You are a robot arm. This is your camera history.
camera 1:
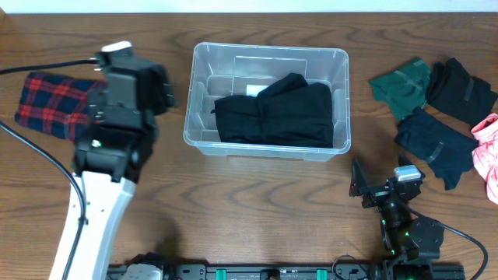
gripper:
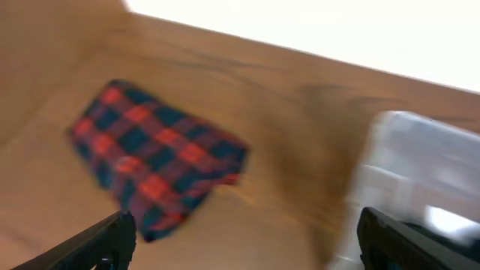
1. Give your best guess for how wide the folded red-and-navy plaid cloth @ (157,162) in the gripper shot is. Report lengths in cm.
18.9cm.
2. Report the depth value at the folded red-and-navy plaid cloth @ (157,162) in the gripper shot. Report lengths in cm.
38.0cm.
